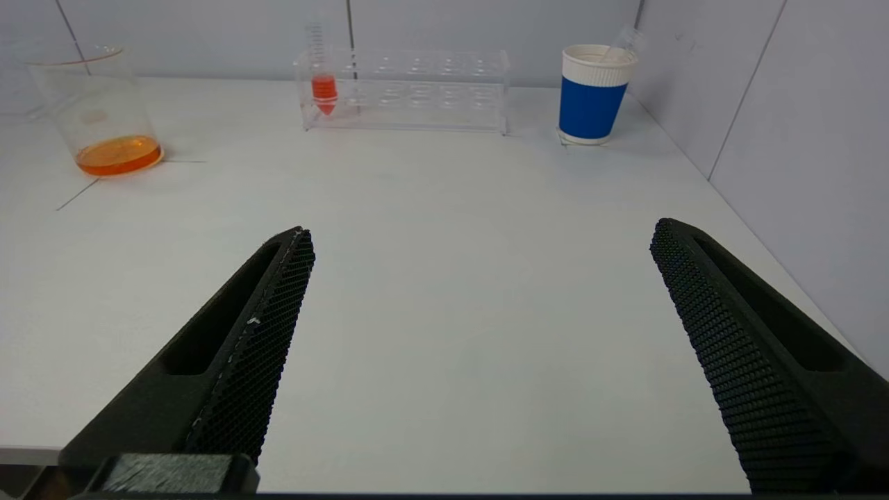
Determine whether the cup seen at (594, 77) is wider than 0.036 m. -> Yep.
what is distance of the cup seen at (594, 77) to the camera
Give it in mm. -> 453 mm.
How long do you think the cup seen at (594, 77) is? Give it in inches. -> 4.2 in.
